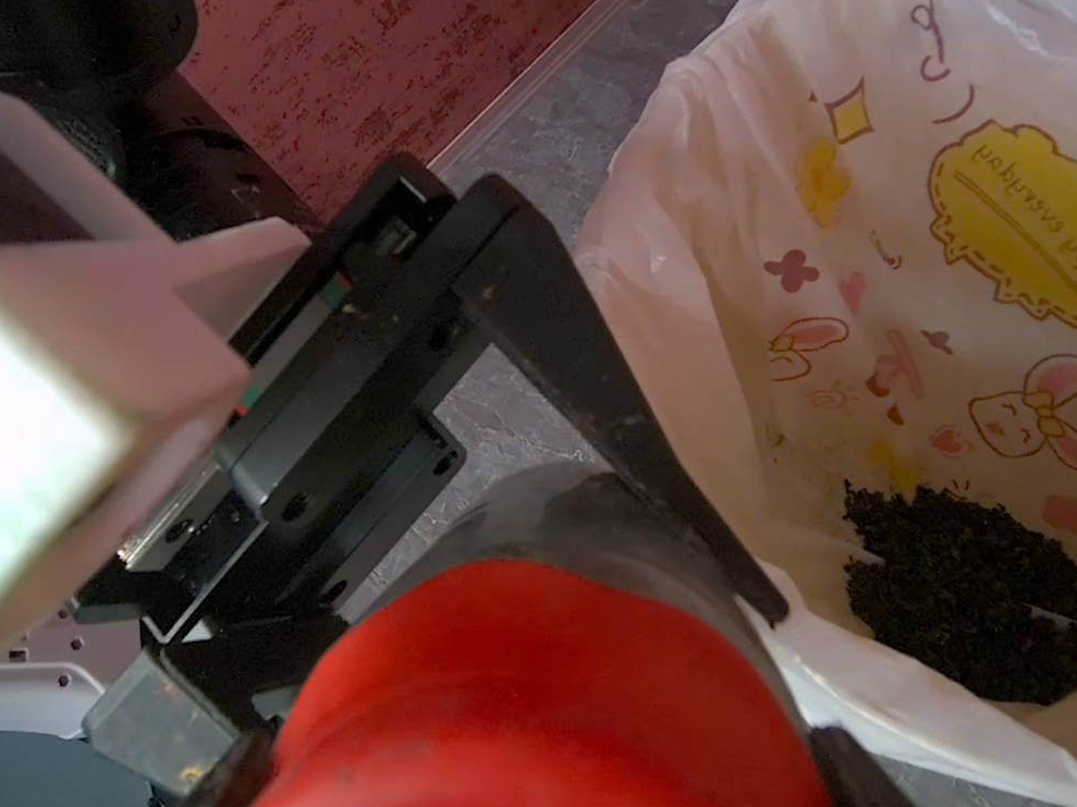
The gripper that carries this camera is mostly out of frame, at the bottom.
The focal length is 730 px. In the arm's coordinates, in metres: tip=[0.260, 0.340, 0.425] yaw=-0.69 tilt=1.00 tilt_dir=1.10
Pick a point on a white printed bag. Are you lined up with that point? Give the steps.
White printed bag: at (969, 237)
Going straight down, the gripper lands at: (535, 784)
Error right in the image ≈ 0.131 m
Error up in the image ≈ 0.200 m
Image right, in the arm's axes = (cos(yaw), sin(yaw)) = (cos(-0.69), sin(-0.69)) = (0.771, -0.637)
Image up, in the arm's axes = (-sin(yaw), cos(yaw)) = (0.637, 0.771)
Move = error right * image right + error up * image up = 0.131 * (0.771, -0.637) + 0.200 * (0.637, 0.771) = (0.228, 0.071) m
Goal = tip + move = (0.260, 0.340) + (0.228, 0.071) = (0.488, 0.411) m
Length of the move = sqrt(0.228^2 + 0.071^2) = 0.239 m
Lined up (within 0.02 m)? 0.239 >= 0.02, so no
